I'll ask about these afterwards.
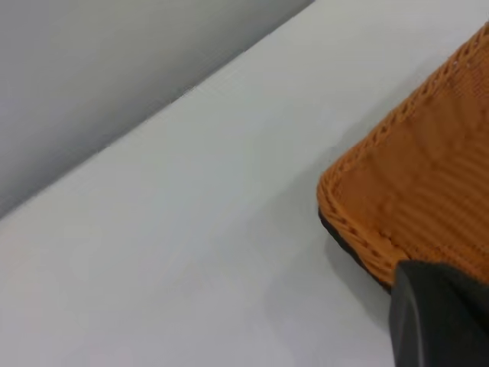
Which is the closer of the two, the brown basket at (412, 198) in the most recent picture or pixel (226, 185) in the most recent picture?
the brown basket at (412, 198) in the most recent picture
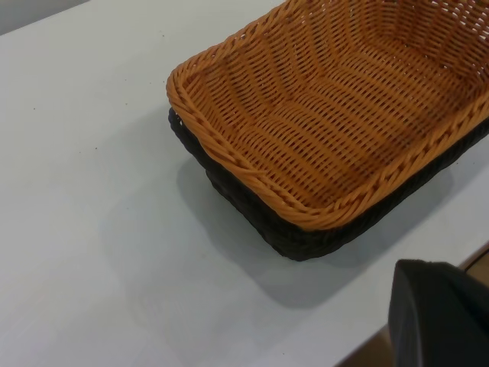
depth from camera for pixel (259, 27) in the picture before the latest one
31.6 inches
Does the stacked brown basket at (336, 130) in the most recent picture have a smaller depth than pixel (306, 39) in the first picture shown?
yes
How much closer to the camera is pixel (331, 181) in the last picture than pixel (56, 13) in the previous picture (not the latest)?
5.8 inches
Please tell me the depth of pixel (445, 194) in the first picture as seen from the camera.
18.7 inches
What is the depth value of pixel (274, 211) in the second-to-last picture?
23.0 inches
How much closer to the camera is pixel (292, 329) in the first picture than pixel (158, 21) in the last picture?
6.1 inches
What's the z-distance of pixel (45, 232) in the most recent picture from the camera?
18.7 inches
